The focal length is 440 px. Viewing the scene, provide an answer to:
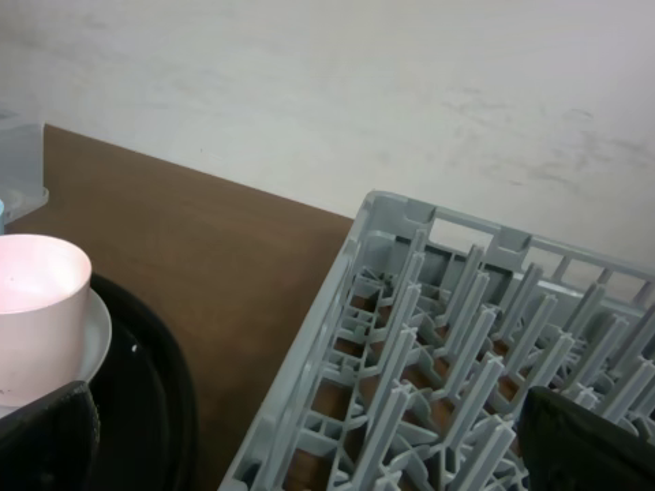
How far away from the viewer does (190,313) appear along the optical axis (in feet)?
1.256

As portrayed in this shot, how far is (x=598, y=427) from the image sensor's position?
0.245ft

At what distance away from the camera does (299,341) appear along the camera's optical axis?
0.226m

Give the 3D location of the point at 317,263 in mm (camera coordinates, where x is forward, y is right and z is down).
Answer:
(511, -12, 21)

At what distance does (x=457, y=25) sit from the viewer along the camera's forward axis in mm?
516

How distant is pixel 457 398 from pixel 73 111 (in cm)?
70.0

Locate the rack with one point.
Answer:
(325,328)

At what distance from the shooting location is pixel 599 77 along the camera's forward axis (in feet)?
1.656

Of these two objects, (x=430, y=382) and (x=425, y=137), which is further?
(x=425, y=137)

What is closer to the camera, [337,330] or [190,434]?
[190,434]

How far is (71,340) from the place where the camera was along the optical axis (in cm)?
24.9

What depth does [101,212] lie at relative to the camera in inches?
19.75

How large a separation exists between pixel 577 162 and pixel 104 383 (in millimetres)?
554

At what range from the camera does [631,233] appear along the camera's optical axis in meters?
0.565

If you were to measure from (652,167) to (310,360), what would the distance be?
50.8 cm

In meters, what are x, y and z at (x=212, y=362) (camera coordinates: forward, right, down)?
(0.338, -0.089, 0.090)

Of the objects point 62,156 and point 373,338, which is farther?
point 62,156

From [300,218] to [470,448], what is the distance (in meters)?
0.377
